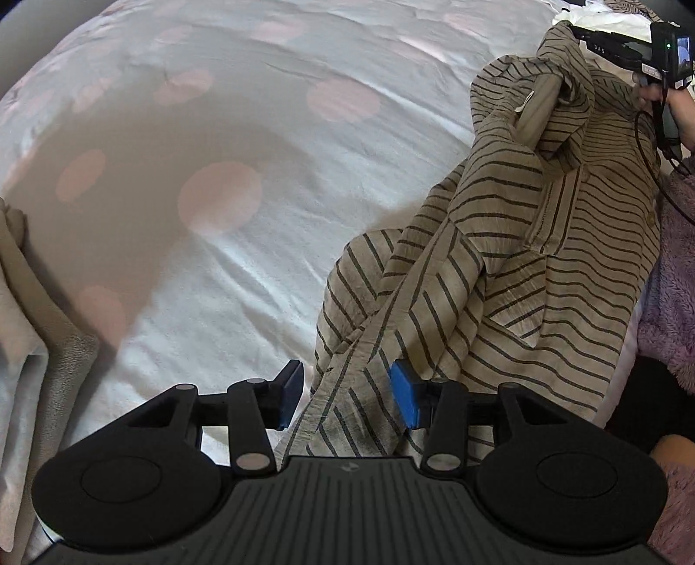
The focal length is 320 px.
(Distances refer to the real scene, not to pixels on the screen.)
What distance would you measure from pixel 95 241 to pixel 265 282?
6.74 inches

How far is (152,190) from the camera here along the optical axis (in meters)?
0.237

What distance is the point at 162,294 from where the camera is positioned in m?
0.213

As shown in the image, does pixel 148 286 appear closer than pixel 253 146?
Yes

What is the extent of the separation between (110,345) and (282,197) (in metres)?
0.180

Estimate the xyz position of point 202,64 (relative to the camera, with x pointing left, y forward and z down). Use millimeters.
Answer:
(180, 293, -279)

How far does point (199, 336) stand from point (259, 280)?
0.058m

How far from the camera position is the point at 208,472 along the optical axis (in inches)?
2.13

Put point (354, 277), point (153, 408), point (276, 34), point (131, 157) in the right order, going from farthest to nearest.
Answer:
1. point (276, 34)
2. point (131, 157)
3. point (354, 277)
4. point (153, 408)

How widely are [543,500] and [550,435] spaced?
2.2 cm

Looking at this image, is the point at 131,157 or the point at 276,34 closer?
the point at 131,157

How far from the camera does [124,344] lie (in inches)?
7.87

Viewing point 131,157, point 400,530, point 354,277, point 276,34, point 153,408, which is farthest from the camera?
point 276,34

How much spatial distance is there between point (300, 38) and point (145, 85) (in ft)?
0.675

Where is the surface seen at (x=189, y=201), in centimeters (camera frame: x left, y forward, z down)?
(13.1, 23.6, -7.4)

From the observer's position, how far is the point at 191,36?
31.9 centimetres

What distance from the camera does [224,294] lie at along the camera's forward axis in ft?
0.710

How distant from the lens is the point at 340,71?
0.952ft

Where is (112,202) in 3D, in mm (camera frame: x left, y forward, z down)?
(219, 232, -83)

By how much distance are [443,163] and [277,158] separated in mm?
143

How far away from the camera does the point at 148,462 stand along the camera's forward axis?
0.172 feet

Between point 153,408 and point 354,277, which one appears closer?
point 153,408

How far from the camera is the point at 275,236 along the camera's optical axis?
9.09 inches
